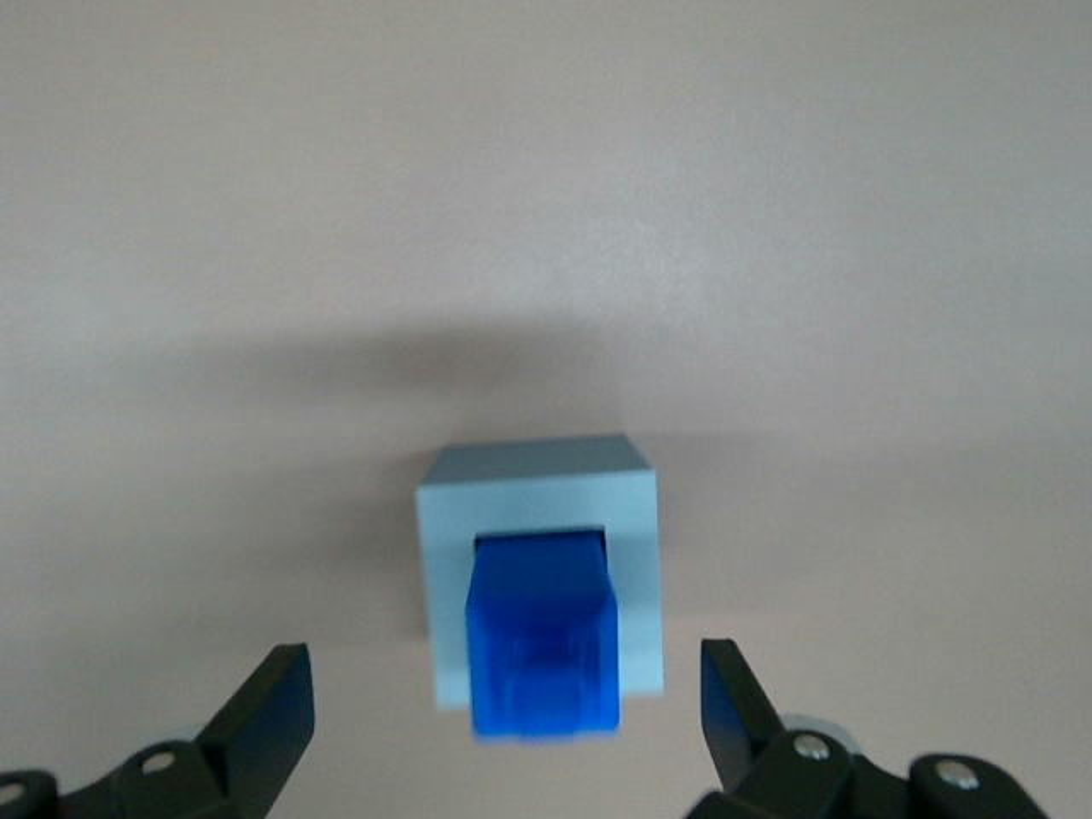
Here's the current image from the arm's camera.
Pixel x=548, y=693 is 142 millimeters above the table.
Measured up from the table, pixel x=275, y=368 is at 0 millimeters.
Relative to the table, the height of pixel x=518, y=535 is 73 millimeters.
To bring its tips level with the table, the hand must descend 178 millimeters.
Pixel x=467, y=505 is 75 millimeters above the table.
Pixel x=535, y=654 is 141 millimeters above the table.
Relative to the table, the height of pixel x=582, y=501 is 75 millimeters.
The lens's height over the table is 324 millimeters.
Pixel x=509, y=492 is 75 millimeters above the table.
